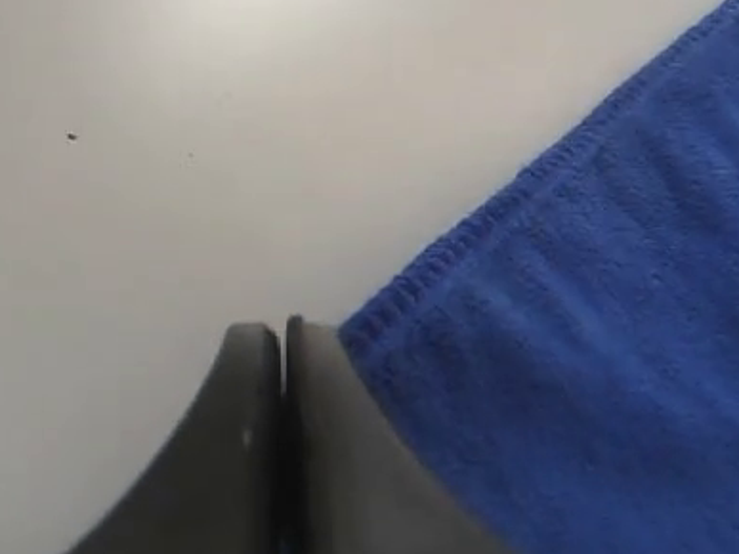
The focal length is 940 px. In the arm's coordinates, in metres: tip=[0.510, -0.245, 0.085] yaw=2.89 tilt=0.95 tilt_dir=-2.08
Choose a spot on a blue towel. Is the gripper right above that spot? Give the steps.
Blue towel: pixel (629, 360)
Where the gripper would land: (157, 490)
Error right in the image ≈ 0.096 m
Error up in the image ≈ 0.029 m
Image right, in the arm's axes = (cos(yaw), sin(yaw)) = (cos(2.89), sin(2.89)) = (-0.969, 0.249)
Image up, in the arm's axes = (-sin(yaw), cos(yaw)) = (-0.249, -0.969)
Move = error right × image right + error up × image up = 0.096 × (-0.969, 0.249) + 0.029 × (-0.249, -0.969) = (-0.100, -0.004) m
New position = tip + move = (0.510, -0.245) + (-0.100, -0.004) = (0.410, -0.249) m
Length of the move = √((-0.100)² + (-0.004)²) = 0.100 m
Lined up (within 0.02 m)? 0.100 ≥ 0.02, so no
